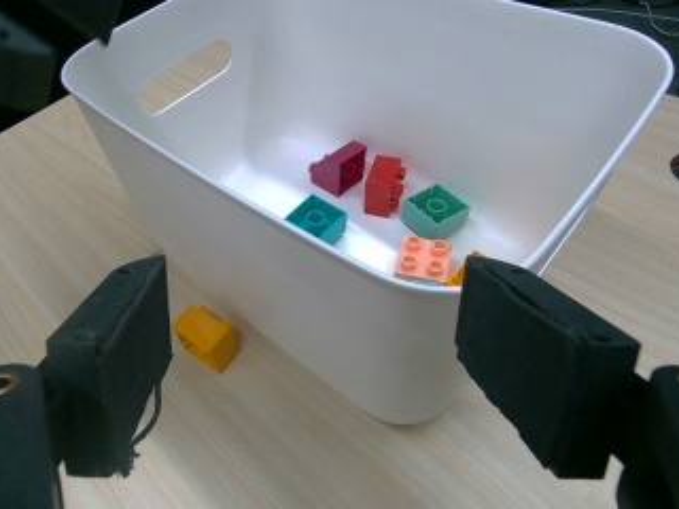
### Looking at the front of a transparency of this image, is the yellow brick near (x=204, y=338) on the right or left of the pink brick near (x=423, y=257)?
left

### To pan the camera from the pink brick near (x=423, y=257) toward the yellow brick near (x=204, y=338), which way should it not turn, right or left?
right

